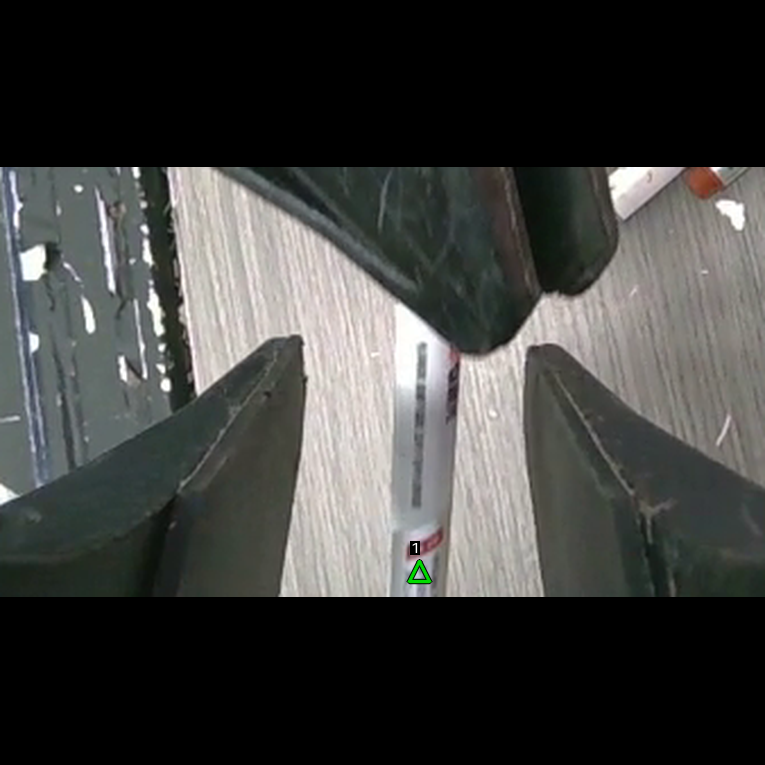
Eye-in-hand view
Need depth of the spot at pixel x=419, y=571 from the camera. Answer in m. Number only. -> 0.141
